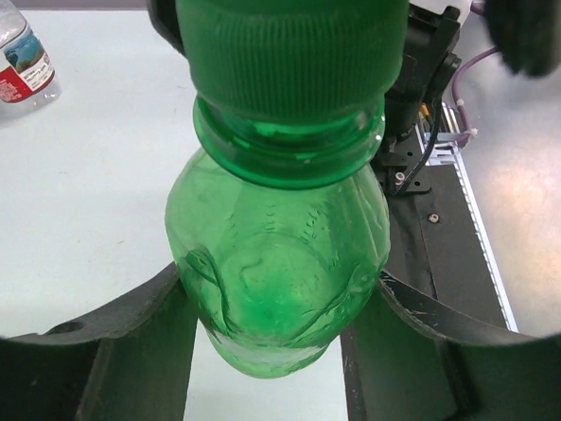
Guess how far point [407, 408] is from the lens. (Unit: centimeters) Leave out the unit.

8.1

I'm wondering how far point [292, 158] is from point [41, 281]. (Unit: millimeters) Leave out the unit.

367

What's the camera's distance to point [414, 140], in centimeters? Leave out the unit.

42.5

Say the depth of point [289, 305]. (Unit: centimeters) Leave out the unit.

8.7

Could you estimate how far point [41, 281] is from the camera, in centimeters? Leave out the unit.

34.5

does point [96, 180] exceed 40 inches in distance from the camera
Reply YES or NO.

NO

